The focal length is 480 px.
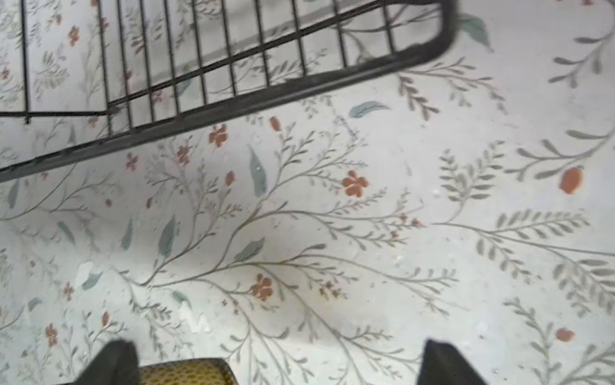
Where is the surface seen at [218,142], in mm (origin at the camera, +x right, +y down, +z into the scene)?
(-60, -33, 316)

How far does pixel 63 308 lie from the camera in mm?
424

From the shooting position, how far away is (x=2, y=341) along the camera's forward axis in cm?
48.6

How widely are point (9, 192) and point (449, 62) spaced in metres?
0.448

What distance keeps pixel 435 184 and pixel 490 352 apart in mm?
74

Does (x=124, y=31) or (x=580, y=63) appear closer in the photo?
(x=580, y=63)

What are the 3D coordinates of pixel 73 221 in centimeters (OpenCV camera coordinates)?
(-20.5, 2.1, 41.4)

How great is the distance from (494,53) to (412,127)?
5.2 cm

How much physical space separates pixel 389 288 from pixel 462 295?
0.121ft

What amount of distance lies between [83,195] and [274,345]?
0.216 meters

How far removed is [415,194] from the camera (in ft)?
0.816

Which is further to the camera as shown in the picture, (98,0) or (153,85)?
(98,0)

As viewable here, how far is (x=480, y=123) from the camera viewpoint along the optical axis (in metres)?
0.228

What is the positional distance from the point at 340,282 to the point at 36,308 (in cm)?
32.4

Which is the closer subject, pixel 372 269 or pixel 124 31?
pixel 372 269

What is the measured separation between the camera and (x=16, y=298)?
0.469m

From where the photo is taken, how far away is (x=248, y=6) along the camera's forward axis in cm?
29.4

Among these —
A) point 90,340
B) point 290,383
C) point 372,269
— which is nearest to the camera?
point 372,269

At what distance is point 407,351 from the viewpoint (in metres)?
0.259

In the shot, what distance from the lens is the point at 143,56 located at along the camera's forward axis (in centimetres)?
35.3

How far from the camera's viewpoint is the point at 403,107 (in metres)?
0.247

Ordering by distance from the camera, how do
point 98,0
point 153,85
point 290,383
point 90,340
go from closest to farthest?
point 290,383
point 153,85
point 98,0
point 90,340

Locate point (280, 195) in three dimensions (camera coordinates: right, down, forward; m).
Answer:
(-0.017, 0.000, 0.292)
